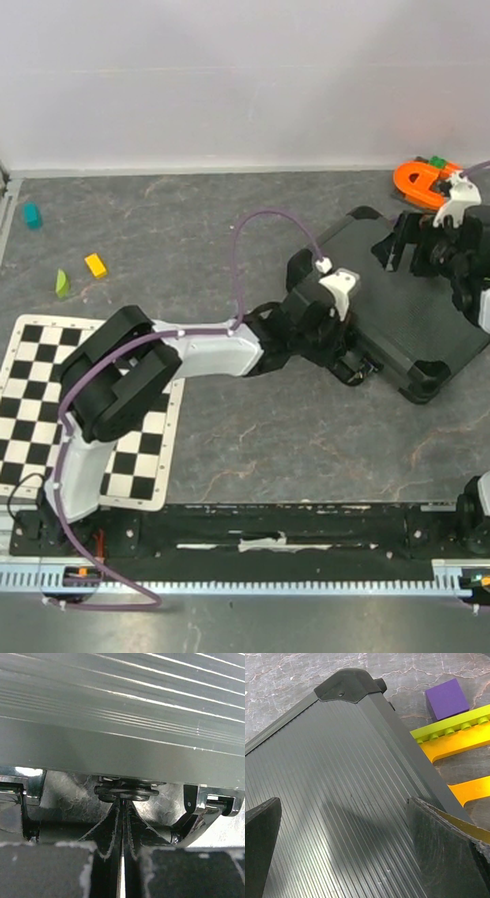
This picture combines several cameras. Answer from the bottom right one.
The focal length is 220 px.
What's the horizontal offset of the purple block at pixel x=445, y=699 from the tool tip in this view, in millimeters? Right 104 millimeters
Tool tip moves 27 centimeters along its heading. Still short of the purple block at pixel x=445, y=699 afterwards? No
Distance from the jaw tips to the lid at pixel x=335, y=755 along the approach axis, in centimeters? Approx. 4.8 centimeters
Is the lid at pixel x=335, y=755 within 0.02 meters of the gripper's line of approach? Yes
